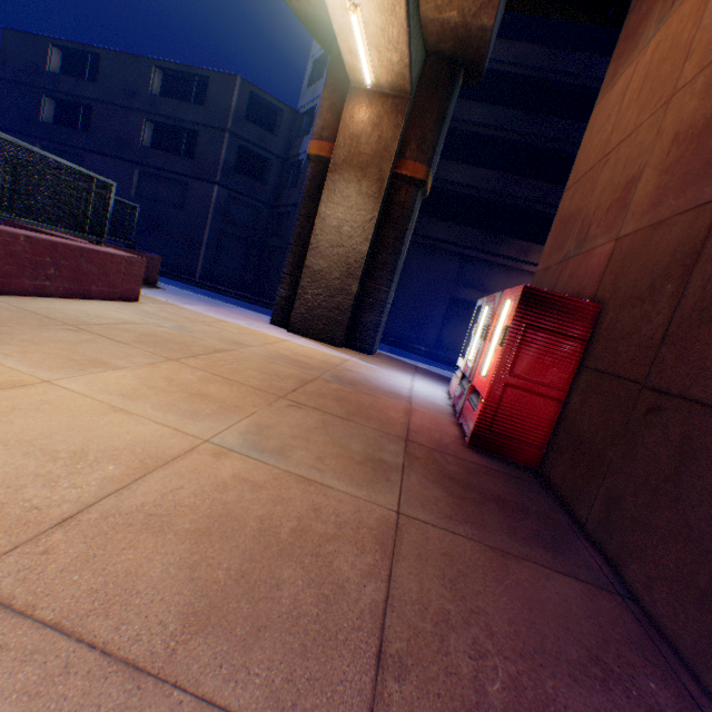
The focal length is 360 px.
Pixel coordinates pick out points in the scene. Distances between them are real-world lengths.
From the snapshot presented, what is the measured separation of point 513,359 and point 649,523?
2113 millimetres

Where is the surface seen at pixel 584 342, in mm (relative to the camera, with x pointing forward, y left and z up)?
(4027, -2586, 157)

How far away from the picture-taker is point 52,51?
22375mm

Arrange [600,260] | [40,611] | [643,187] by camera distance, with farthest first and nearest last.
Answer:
[600,260] → [643,187] → [40,611]

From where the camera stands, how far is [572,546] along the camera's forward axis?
2715 millimetres

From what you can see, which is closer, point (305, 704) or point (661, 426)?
point (305, 704)

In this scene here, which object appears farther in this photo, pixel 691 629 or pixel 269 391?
pixel 269 391

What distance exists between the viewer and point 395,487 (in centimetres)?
284

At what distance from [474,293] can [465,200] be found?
506 cm

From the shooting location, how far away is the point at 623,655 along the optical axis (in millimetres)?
1801

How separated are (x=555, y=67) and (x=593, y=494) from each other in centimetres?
2243

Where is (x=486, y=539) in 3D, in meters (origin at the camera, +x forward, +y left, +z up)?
(2.49, -0.91, -1.28)

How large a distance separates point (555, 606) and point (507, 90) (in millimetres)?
23447

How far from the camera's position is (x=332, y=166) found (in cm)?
883

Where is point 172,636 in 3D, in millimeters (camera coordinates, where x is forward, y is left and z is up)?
(1288, 662, -1016)

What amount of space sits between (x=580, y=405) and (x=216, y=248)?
2273 cm

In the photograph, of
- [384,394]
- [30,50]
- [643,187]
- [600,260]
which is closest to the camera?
[643,187]

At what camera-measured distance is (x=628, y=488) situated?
2.65 metres

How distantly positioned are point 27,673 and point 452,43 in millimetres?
10497

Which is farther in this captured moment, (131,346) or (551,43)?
(551,43)

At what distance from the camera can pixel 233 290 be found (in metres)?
21.1

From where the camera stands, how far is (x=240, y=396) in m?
3.84

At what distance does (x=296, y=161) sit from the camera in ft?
70.5
